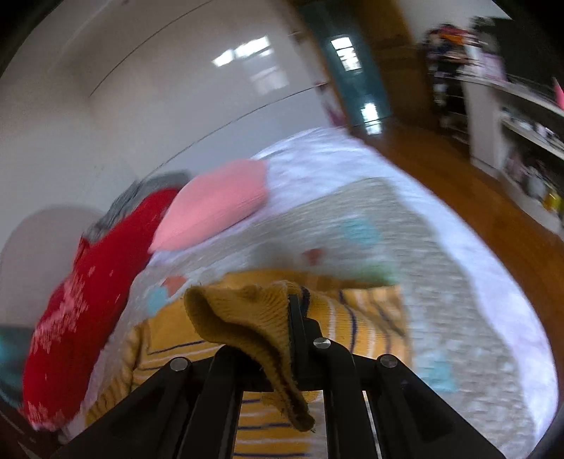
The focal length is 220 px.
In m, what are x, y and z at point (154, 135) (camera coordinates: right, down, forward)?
(-1.194, -1.048, 1.658)

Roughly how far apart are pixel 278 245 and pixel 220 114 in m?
1.734

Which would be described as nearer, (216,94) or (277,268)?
(277,268)

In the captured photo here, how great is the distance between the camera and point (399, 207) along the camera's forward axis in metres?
0.375

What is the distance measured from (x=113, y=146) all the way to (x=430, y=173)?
2900 millimetres

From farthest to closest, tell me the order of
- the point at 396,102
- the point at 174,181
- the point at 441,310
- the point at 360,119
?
the point at 360,119 → the point at 396,102 → the point at 174,181 → the point at 441,310

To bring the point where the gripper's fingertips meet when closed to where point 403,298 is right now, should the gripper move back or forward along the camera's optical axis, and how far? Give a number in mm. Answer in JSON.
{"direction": "forward", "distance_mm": 129}

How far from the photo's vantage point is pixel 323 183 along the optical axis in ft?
1.870

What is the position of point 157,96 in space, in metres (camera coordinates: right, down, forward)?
(-1.109, -1.356, 1.425)

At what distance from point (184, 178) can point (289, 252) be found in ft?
3.722

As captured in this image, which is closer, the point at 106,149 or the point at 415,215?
the point at 415,215

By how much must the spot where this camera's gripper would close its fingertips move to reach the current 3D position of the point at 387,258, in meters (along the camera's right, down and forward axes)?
(0.175, -0.012, 0.187)

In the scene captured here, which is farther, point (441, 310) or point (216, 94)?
point (216, 94)

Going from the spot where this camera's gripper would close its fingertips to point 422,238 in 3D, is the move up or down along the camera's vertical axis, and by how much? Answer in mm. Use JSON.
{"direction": "up", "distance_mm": 45}

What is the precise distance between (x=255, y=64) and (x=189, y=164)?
114.5cm

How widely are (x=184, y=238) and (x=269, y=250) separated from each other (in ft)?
0.915

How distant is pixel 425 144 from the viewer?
57.91 inches

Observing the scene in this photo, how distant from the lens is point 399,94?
6.092 feet

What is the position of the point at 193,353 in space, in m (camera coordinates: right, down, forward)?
(-0.155, 0.203, 0.343)

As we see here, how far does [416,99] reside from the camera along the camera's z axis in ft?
5.250

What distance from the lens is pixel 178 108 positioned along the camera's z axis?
5.071 ft

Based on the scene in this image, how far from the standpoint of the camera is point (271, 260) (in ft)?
1.440

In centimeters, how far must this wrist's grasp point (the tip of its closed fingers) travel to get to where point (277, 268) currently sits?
28.6

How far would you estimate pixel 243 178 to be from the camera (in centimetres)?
54.4

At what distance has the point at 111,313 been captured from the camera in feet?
1.655

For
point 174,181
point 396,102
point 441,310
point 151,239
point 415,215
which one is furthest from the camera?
point 396,102

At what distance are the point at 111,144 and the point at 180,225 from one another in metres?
2.072
